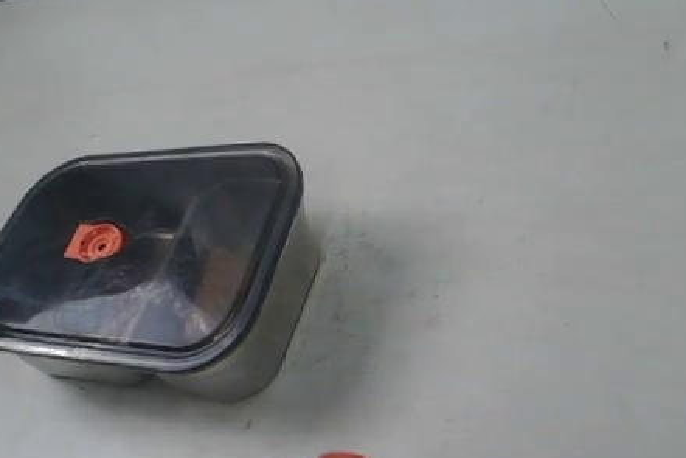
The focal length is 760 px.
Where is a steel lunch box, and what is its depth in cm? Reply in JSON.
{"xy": [264, 336], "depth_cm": 42.6}
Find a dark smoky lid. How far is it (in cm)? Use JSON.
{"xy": [135, 244], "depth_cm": 46.7}
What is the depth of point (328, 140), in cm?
56.7
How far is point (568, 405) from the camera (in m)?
0.39
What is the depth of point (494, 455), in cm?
38.5
